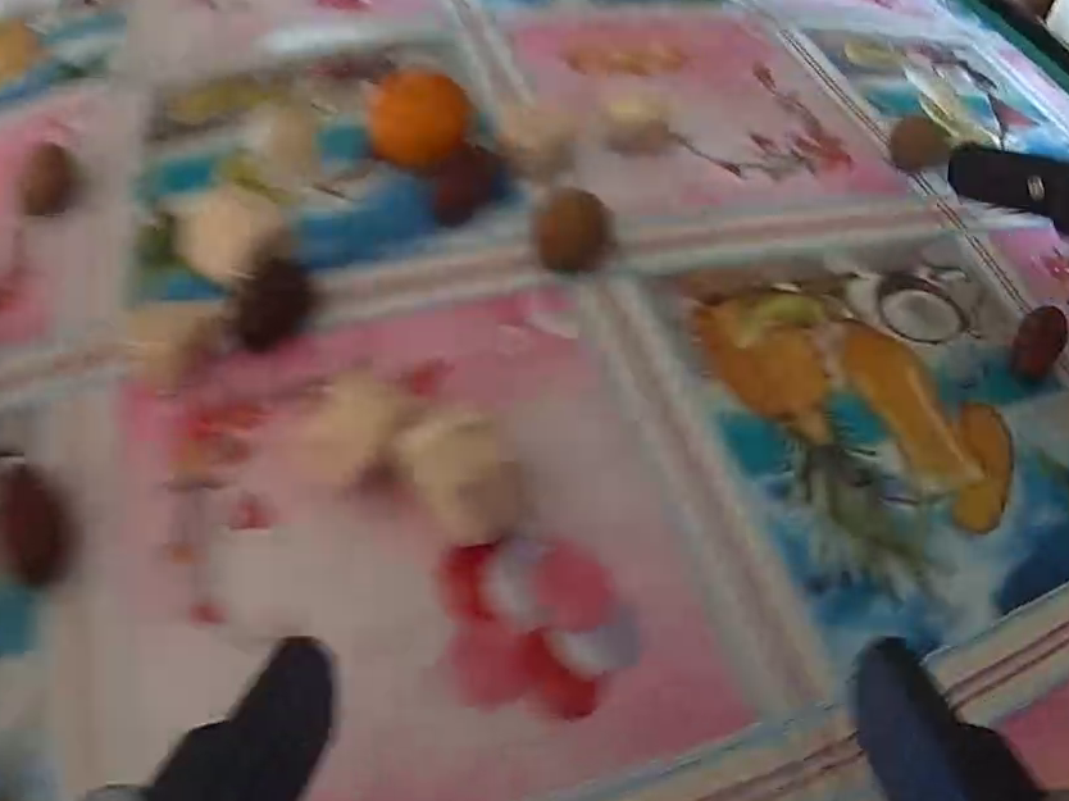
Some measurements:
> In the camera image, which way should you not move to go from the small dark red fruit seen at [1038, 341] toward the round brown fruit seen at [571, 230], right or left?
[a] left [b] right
b
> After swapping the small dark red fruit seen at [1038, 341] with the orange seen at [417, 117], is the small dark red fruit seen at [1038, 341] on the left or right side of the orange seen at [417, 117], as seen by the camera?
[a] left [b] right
a
